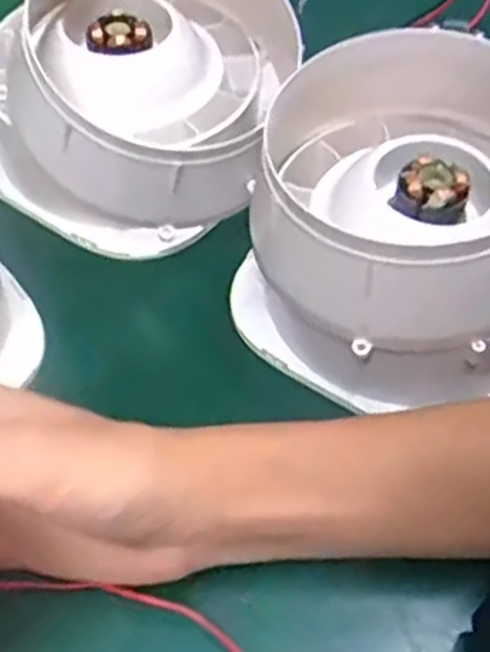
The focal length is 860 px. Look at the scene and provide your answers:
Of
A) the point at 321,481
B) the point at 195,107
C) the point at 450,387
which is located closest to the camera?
the point at 321,481

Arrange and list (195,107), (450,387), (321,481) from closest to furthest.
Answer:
1. (321,481)
2. (450,387)
3. (195,107)

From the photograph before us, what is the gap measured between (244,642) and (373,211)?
0.17 metres

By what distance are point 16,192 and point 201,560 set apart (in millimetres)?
219

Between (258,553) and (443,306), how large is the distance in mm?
109

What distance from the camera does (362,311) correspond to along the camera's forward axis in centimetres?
31.1

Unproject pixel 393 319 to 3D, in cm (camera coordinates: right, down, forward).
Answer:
(5.4, -0.2, 31.0)

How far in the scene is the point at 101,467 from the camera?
0.25 meters

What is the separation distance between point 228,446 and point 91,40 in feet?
0.71

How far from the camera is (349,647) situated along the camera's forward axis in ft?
0.96

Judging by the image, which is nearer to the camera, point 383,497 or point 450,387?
point 383,497

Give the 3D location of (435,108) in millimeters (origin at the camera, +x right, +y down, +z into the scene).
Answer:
(84, -95, 384)

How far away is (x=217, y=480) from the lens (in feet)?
0.88

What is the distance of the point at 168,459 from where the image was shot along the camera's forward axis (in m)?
0.26

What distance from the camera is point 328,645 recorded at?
0.960ft

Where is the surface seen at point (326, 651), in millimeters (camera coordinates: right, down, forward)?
(29, 114, 291)

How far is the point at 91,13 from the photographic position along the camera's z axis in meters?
0.41

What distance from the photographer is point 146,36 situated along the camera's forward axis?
1.311ft

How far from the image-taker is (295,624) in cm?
29.5

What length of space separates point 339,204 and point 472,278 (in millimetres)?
76
